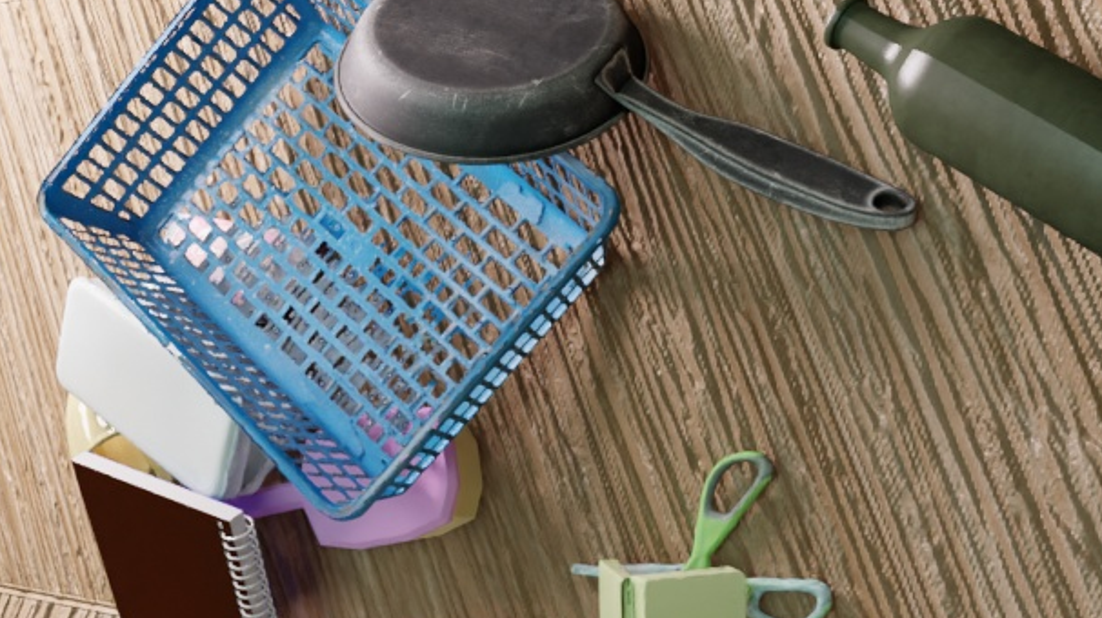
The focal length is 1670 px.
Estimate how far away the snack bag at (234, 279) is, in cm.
121.6
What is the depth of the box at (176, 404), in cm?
117.0
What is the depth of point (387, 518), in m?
1.127
